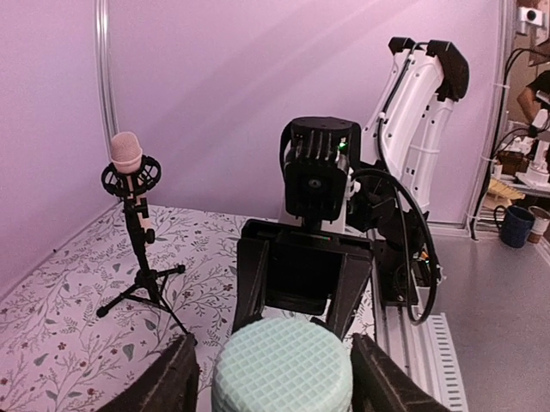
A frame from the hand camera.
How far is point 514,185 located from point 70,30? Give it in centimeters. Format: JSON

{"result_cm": 158.1}

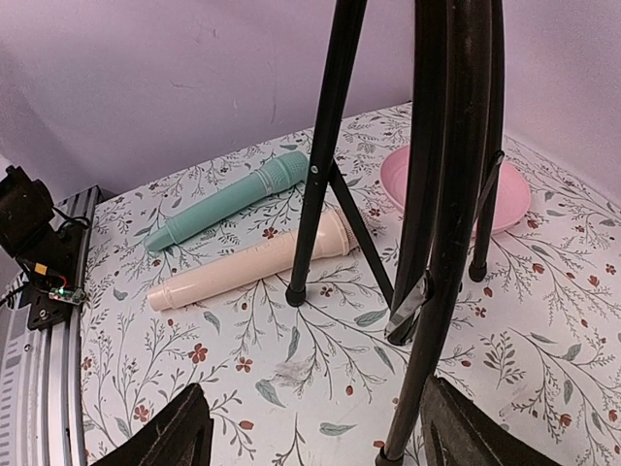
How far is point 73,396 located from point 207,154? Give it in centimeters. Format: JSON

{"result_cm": 48.6}

